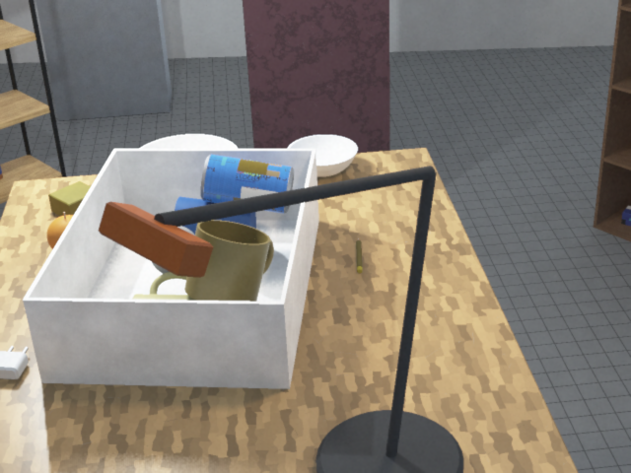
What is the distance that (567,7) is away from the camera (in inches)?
163.37

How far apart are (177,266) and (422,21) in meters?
3.69

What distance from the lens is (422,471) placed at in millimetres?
1024

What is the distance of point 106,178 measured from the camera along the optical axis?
1.44 meters

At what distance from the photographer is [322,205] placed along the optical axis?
1560 mm

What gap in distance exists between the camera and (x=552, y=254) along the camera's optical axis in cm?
281.1

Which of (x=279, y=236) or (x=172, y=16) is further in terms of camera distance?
(x=172, y=16)

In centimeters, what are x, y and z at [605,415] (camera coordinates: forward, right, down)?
(222.2, 64.3, 39.6)

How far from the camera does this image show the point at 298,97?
2.77 meters

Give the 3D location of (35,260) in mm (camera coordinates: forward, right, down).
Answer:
(1452, -404, 35)

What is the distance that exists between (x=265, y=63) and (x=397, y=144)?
0.89 m

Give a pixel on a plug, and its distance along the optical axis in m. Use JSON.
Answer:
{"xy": [13, 364], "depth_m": 1.208}

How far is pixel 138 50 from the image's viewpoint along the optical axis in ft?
12.02

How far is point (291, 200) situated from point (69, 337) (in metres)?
0.48

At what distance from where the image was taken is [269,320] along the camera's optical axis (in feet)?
3.70

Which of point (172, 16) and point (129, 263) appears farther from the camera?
point (172, 16)

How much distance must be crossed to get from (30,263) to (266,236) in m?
0.41

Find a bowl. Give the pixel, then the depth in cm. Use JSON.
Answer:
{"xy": [328, 152], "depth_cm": 169.4}
